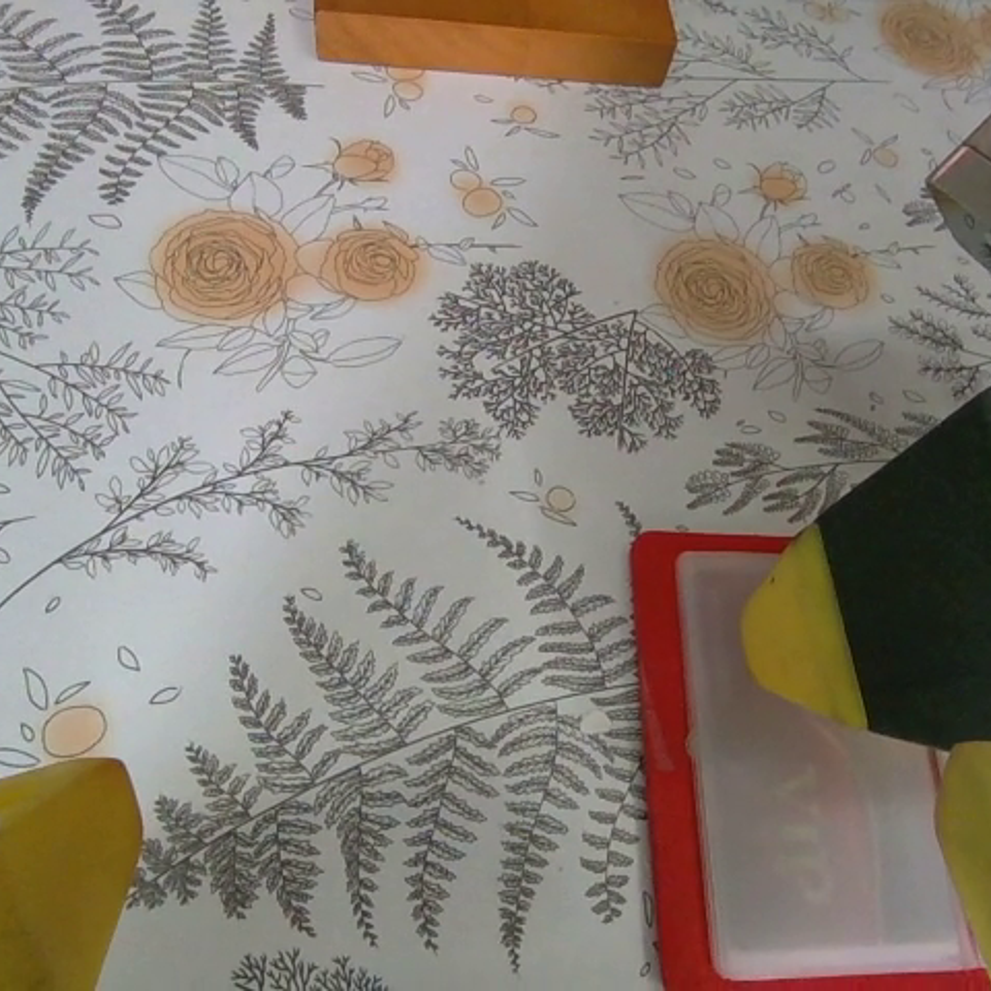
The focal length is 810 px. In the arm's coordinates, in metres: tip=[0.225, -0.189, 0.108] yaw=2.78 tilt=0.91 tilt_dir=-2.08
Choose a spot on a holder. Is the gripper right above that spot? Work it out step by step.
Holder: at (814, 868)
Spot straight below the gripper: (456, 834)
Error right in the image: about 0.082 m
Error up in the image: about -0.007 m
Image right, in the arm's axes = (cos(yaw), sin(yaw)) = (cos(2.78), sin(2.78)) = (-0.935, 0.354)
Image up, in the arm's axes = (-sin(yaw), cos(yaw)) = (-0.354, -0.935)
Move = error right * image right + error up * image up = 0.082 * (-0.935, 0.354) + (-0.007) * (-0.354, -0.935) = (-0.074, 0.036) m
New position = tip + move = (0.225, -0.189) + (-0.074, 0.036) = (0.151, -0.153) m
Distance to move = sqrt((-0.074)^2 + 0.036^2) = 0.082 m
Lined up (within 0.02 m)? 0.082 >= 0.02, so no
